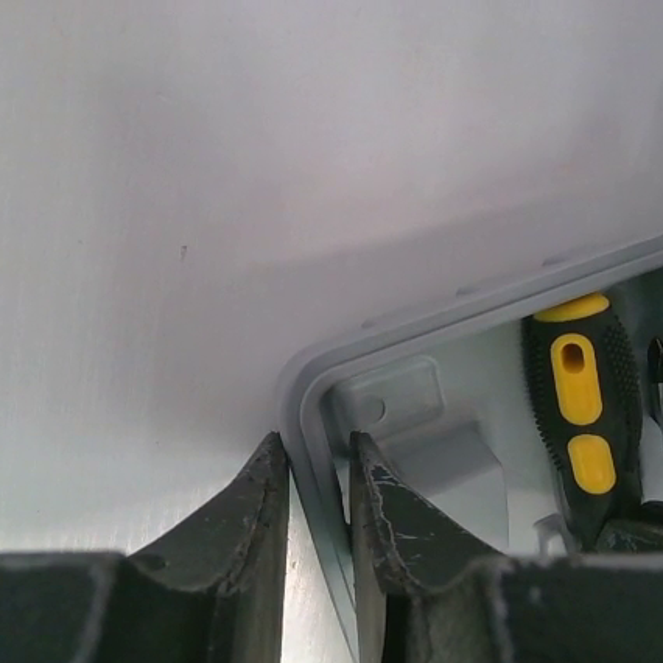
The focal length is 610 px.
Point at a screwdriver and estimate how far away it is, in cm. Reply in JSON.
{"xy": [581, 372], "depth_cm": 15.1}
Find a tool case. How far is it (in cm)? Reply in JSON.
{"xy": [428, 377], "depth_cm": 15.4}
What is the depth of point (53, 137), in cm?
12.4
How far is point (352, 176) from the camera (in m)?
0.143
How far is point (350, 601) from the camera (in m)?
0.159
